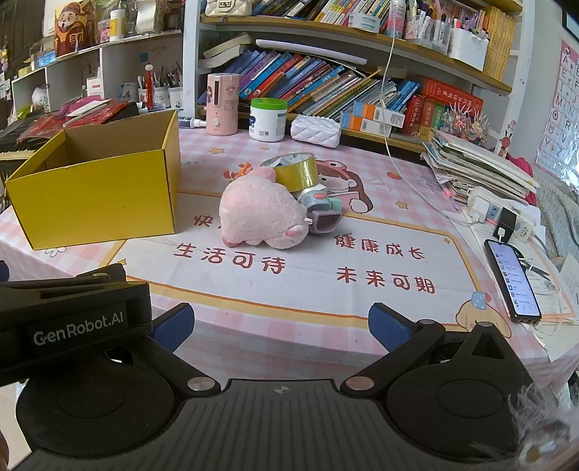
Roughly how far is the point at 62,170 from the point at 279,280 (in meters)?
0.295

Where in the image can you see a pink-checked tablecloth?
(362, 261)

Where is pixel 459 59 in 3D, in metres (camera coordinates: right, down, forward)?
(0.472, -0.475, 0.469)

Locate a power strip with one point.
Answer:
(523, 228)

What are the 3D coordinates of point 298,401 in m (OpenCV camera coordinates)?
(0.004, 0.034, 0.050)

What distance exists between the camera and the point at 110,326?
0.063 m

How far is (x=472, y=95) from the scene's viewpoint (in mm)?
604

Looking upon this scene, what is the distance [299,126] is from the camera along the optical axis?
0.634 meters

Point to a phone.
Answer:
(511,279)

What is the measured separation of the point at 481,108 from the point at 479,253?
581 mm

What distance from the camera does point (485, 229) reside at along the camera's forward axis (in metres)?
0.432

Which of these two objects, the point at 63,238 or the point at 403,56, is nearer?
the point at 63,238

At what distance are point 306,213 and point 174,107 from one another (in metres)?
0.823

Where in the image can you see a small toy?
(318,199)

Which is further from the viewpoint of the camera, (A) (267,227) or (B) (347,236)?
(B) (347,236)

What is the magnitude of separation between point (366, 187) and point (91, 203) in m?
0.474

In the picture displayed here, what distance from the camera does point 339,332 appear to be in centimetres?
25.7

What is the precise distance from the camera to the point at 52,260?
277 mm

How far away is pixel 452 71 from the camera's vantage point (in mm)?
595

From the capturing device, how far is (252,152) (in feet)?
1.918

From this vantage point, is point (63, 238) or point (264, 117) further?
point (264, 117)
